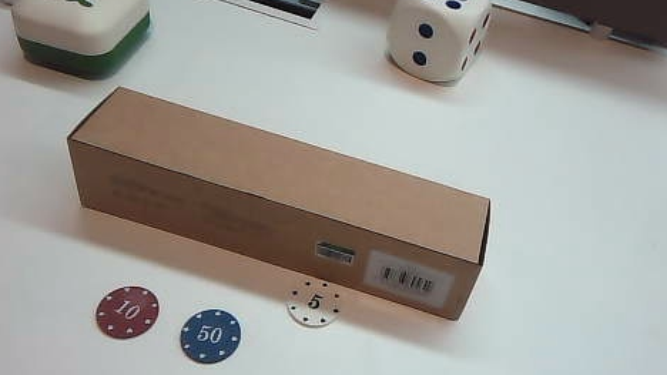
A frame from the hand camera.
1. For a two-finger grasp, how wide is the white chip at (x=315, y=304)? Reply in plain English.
A grasp on the white chip at (x=315, y=304) requires a jaw opening of about 1.4 inches.
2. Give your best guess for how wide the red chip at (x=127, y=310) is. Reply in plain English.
The red chip at (x=127, y=310) has a width of 1.5 inches.
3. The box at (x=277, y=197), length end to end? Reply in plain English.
The maximum extent of the box at (x=277, y=197) is roughly 11.4 inches.
